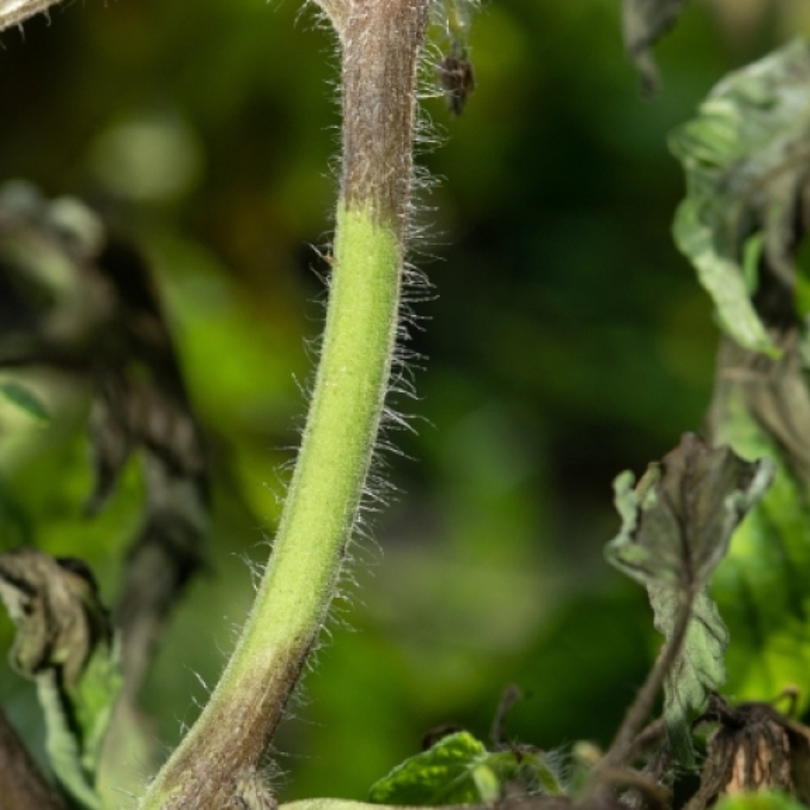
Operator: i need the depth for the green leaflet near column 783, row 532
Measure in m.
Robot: 0.350 metres
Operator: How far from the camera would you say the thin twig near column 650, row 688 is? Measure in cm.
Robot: 24.8 centimetres
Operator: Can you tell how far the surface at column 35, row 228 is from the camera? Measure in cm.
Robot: 40.4 centimetres
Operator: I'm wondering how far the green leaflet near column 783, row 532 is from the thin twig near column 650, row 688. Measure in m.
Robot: 0.110 metres
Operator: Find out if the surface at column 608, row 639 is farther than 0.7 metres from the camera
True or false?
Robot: False
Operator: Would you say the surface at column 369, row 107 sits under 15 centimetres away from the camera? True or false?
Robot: False
